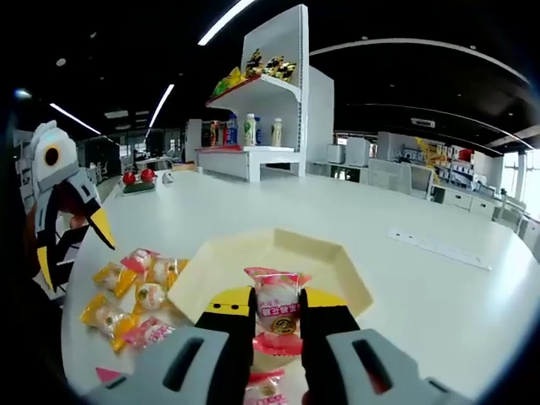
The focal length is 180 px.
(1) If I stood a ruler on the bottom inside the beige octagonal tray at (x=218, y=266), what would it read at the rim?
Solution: 0.026 m
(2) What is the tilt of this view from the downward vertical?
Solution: 72 degrees
